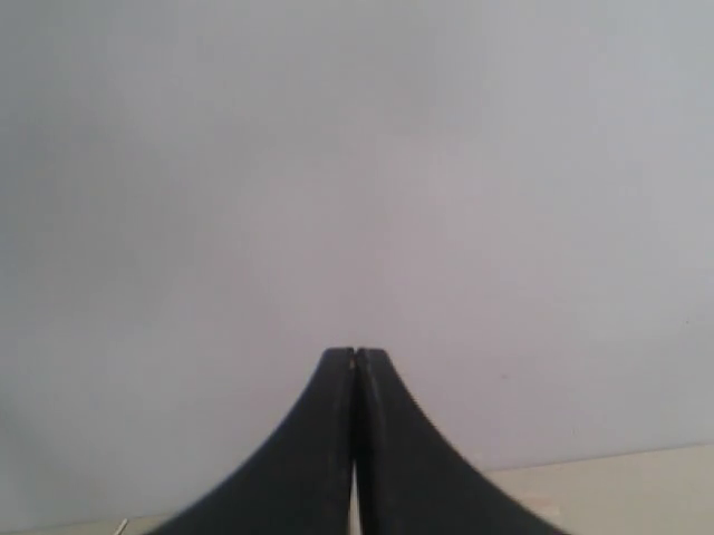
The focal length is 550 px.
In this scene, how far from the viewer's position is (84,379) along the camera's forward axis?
690 millimetres

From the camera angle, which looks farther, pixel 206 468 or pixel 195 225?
pixel 206 468

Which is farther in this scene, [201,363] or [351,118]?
[201,363]

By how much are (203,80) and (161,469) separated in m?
0.493

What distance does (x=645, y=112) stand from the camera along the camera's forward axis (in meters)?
0.600

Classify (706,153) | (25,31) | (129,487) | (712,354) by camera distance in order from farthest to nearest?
(129,487)
(712,354)
(706,153)
(25,31)

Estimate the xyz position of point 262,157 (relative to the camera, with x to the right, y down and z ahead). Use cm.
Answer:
(-10.2, -9.4, 60.9)

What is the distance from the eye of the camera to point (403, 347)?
2.231ft

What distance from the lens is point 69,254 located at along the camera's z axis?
0.646 metres

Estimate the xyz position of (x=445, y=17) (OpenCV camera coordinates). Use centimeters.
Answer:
(9.3, -23.2, 56.8)

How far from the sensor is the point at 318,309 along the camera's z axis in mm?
667

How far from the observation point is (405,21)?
56.8cm

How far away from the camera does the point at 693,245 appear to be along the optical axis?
2.113ft

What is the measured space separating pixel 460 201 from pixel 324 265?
0.579ft

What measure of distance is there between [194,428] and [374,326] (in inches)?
10.50

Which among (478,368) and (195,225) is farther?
(478,368)

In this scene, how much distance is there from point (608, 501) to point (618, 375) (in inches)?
5.78

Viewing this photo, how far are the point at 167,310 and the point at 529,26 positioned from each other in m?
0.517

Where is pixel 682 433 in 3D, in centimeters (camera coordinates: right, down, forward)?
(41.3, 24.0, 70.0)

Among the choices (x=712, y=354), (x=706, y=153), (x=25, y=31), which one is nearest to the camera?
(x=25, y=31)

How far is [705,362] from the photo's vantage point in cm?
68.0

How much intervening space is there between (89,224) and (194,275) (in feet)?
0.426

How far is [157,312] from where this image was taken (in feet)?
2.190
